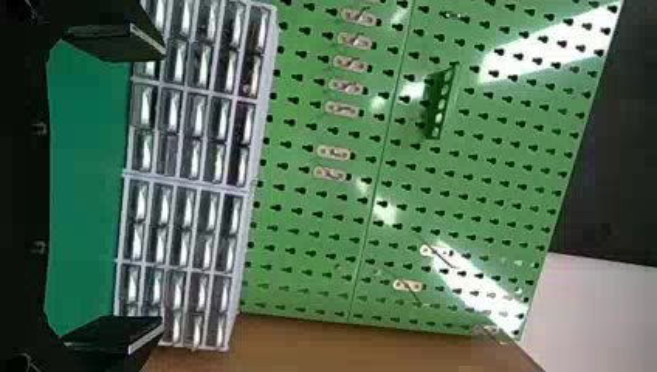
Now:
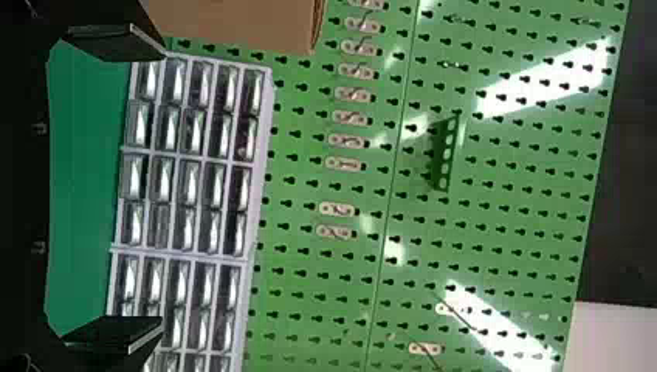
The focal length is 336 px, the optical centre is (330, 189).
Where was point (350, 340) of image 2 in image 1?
[340, 274]
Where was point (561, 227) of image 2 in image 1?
[543, 181]
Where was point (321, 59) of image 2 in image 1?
[325, 3]
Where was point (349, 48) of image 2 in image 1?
out of view
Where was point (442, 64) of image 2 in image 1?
[444, 14]
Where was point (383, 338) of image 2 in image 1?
[370, 274]
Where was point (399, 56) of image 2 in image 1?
[402, 4]
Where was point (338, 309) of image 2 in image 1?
[330, 246]
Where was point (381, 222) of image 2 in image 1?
[375, 167]
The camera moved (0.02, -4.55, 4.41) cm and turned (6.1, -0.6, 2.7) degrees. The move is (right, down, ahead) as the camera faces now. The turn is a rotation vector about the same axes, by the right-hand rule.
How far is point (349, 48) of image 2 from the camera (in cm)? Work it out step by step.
Same point in image 1: out of view, so can't triangulate
Depth ≈ 71.5 cm
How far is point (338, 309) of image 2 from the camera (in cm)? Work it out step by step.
Same point in image 1: (330, 246)
Lens distortion: small
With the camera's turn undone = (330, 246) rotated by (-6.1, 0.6, -2.7) degrees = (337, 283)
Parallax in y = 283 - 309 = -26 px
Pixels from centre = 283 - 189 = 94 px
Depth = (focal length × move down - pixels from centre × move ahead) / parallax = (336 × (-4.55) - 94 × 4.41) / (-26) = (-1528.8 - 414.54) / (-26) = -1943.34 / (-26) = 74.7 cm
